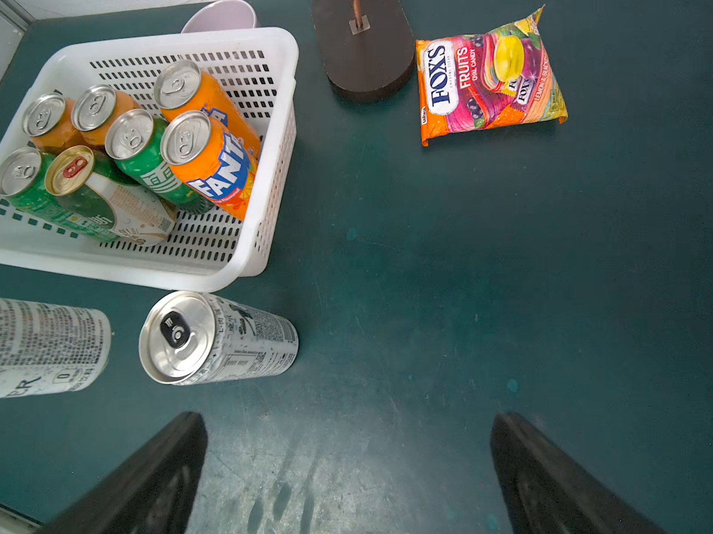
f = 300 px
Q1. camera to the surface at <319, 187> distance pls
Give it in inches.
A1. ~14.8 inches.

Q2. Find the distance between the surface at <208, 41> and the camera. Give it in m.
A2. ~0.325 metres.

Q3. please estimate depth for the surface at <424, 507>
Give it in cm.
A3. ~26.9 centimetres.

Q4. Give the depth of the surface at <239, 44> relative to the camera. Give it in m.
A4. ~0.322 metres.

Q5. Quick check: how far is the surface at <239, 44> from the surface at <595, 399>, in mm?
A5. ~480 millimetres.

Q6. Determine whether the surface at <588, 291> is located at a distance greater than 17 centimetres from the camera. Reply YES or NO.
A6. YES.

